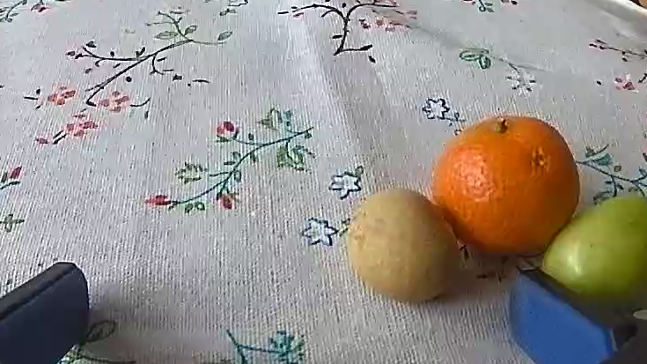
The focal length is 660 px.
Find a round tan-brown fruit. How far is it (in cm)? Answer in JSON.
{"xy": [404, 252], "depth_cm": 14.2}
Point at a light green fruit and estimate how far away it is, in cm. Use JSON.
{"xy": [614, 252], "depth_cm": 13.6}
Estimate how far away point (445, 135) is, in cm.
20.0
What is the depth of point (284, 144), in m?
0.194
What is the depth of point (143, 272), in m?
0.157
